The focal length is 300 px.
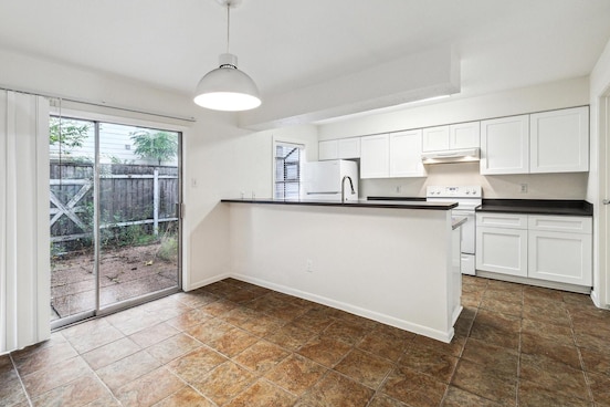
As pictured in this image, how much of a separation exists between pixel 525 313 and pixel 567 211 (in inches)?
56.6

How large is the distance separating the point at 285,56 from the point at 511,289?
3622 millimetres

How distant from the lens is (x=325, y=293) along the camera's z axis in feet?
10.6

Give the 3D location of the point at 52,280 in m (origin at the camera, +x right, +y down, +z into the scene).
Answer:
(-2.38, 0.72, 2.82)

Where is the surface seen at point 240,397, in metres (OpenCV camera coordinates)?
(-0.39, 1.17, 1.86)

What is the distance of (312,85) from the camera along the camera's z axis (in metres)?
3.40

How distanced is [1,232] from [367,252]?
304 cm

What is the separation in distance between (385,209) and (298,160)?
10.5 feet

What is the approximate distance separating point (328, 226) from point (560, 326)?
86.6 inches

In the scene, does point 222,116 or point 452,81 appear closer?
point 452,81

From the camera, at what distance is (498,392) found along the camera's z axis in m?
1.89

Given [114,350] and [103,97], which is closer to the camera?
[114,350]

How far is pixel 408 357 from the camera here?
2259mm

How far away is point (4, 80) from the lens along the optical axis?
236cm

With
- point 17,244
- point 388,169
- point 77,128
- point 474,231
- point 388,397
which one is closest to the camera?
point 388,397

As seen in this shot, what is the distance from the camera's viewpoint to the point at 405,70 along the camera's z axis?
2688 millimetres

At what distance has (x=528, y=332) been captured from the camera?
261 cm

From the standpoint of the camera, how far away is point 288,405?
179cm

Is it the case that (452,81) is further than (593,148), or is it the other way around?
(593,148)

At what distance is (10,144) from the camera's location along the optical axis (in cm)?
233

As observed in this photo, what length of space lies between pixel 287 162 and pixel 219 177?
5.87ft

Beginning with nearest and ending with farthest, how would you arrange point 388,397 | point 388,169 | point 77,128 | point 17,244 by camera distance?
point 388,397, point 17,244, point 77,128, point 388,169

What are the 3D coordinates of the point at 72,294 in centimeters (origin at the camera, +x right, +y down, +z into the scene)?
(-228, 89, 294)
